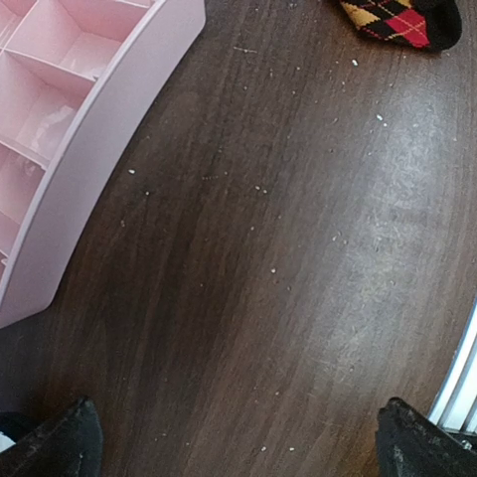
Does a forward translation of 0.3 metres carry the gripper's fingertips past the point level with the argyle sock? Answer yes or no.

yes

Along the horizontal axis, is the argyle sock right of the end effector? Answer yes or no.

yes

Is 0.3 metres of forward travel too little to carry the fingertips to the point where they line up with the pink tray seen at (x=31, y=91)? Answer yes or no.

no

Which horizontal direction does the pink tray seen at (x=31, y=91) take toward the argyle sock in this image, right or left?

right

